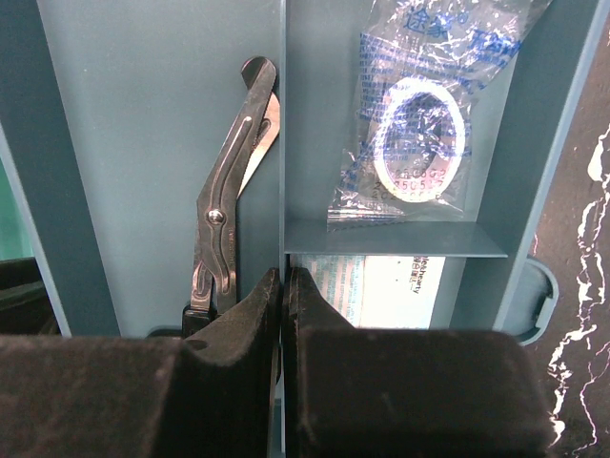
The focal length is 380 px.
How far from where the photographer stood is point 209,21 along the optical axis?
0.120 m

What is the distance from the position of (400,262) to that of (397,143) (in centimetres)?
5.0

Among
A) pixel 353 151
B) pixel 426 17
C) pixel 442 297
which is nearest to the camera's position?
pixel 426 17

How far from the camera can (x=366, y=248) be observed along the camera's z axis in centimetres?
12.7

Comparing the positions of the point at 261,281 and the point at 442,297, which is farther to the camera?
the point at 442,297

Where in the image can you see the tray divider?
[283,143]

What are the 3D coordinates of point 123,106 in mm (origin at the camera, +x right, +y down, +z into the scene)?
(-63, -43, 128)

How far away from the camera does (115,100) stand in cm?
12.8

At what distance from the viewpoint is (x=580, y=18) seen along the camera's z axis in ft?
0.355

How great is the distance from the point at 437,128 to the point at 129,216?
11.7 centimetres

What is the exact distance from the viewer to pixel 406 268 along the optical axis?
0.153 m

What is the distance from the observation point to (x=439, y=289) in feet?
0.521

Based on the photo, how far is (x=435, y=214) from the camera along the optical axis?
14.3 cm

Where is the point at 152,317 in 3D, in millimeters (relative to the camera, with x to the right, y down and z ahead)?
(-67, 37, 164)

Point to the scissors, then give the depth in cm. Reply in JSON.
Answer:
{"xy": [229, 200], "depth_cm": 12.6}

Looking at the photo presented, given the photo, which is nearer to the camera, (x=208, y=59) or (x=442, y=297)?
(x=208, y=59)

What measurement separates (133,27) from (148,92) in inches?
0.78

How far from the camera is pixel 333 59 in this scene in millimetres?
120

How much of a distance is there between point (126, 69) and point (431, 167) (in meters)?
0.108
